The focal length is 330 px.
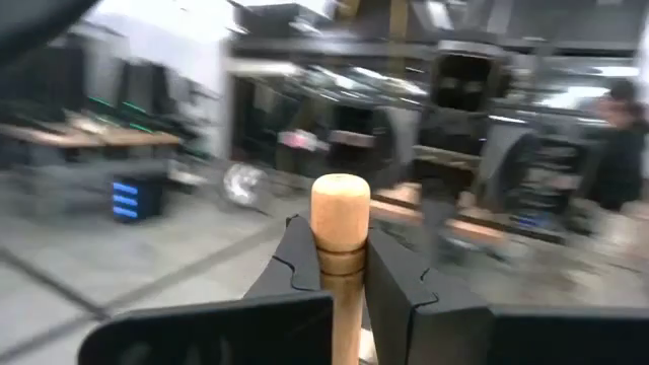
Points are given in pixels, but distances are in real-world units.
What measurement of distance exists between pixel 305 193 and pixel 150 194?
2.330 metres

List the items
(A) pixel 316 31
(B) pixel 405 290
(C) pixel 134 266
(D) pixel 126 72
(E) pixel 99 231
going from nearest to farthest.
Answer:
(B) pixel 405 290 < (C) pixel 134 266 < (E) pixel 99 231 < (D) pixel 126 72 < (A) pixel 316 31

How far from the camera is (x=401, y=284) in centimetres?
6.8

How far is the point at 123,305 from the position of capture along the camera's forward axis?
6.720 ft

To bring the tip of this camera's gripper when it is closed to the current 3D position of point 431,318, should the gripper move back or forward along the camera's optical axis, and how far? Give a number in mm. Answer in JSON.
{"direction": "back", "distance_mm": 58}

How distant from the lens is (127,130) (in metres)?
3.577

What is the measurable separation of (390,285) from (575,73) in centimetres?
481.6

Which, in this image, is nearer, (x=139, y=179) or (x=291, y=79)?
(x=139, y=179)

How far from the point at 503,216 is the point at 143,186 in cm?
311.4

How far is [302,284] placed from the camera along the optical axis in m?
0.066

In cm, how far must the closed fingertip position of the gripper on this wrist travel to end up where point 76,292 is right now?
267.6

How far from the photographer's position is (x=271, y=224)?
3.721 m

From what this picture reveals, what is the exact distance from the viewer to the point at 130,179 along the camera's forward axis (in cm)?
310.3

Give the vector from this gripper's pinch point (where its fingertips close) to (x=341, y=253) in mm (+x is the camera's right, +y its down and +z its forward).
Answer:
(-6, -2, -28)

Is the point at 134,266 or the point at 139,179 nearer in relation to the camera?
the point at 134,266

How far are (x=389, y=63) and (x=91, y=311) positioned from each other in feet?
14.161

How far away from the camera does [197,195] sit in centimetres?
439.4

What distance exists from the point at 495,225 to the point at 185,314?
1.931 m

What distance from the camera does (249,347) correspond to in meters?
0.036

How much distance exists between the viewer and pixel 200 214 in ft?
12.249

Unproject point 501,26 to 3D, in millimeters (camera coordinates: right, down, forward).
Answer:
(2122, -1931, 3950)

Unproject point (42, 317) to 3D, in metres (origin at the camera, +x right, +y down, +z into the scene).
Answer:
(-1.631, 0.756, 1.864)

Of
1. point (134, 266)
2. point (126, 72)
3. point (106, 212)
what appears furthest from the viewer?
point (126, 72)

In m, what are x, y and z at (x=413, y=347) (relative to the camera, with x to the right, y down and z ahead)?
(0.015, 0.028, 0.058)

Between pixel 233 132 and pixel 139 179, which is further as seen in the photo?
pixel 233 132

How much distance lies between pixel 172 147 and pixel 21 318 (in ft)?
7.732

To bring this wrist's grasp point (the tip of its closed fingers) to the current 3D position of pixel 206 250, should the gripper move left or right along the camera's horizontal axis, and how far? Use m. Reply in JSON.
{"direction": "left", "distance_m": 1.071}
